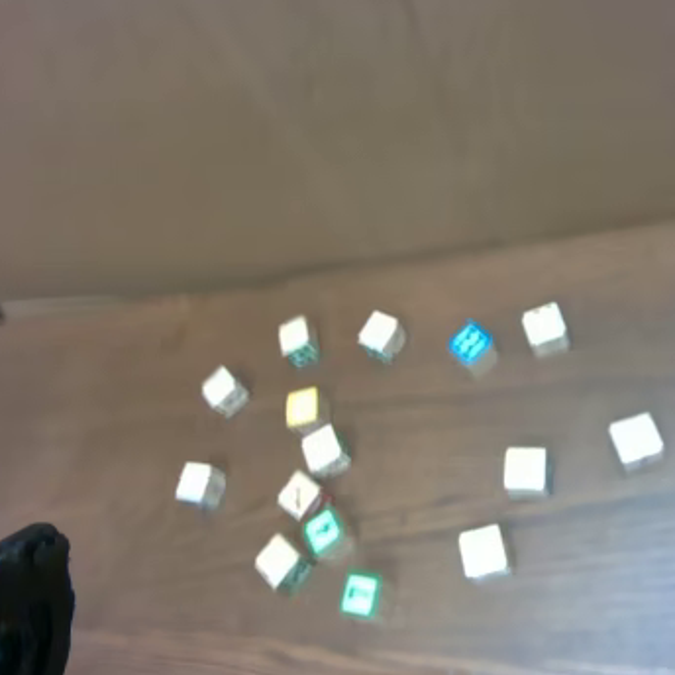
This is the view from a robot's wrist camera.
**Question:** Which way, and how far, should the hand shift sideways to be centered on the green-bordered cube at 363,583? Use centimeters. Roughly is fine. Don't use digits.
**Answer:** Left by three centimetres.

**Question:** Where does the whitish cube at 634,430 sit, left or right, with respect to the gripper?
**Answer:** Right.

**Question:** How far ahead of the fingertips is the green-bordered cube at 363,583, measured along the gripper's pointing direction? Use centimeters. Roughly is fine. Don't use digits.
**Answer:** Twenty-nine centimetres.

